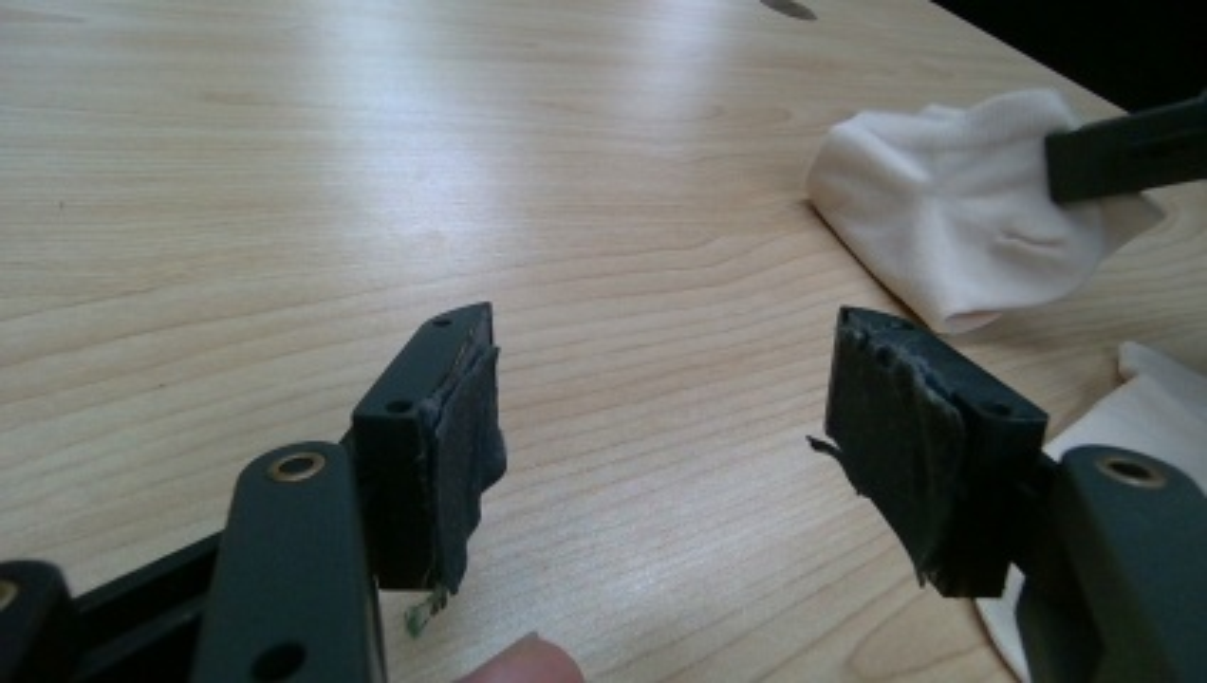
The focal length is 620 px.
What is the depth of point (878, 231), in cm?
22.3
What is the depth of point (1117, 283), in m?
0.273
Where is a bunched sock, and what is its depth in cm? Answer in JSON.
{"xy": [960, 200], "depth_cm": 21.1}
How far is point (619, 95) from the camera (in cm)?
27.9
